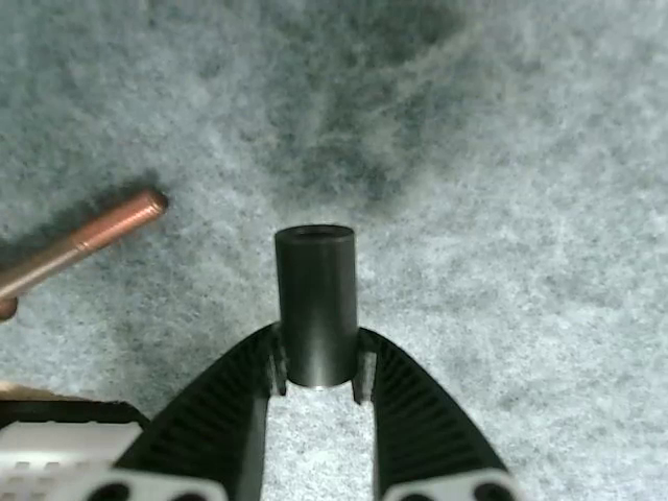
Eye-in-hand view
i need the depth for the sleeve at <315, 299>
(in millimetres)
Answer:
approximately 109 mm
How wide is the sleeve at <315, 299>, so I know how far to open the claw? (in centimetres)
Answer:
approximately 1.9 cm
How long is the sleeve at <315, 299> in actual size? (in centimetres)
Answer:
approximately 4.0 cm
